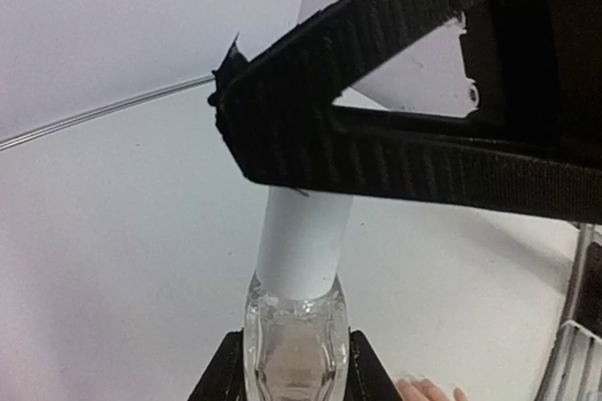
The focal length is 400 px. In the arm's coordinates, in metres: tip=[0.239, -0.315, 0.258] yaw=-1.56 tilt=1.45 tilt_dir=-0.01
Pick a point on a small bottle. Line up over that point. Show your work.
Small bottle: pixel (297, 337)
Where the gripper would land: (300, 344)
Error right in the image ≈ -0.005 m
Error up in the image ≈ -0.010 m
Image right, in the arm's axes = (cos(yaw), sin(yaw)) = (cos(-1.56), sin(-1.56)) = (0.011, -1.000)
Image up, in the arm's axes = (-sin(yaw), cos(yaw)) = (1.000, 0.011)
Move = error right · image right + error up · image up = -0.005 · (0.011, -1.000) + (-0.010) · (1.000, 0.011) = (-0.010, 0.005) m
New position = tip + move = (0.239, -0.315) + (-0.010, 0.005) = (0.229, -0.310) m
Length of the move = √((-0.010)² + 0.005²) = 0.011 m
Lined up already (within 0.02 m)? 0.011 < 0.02, so yes
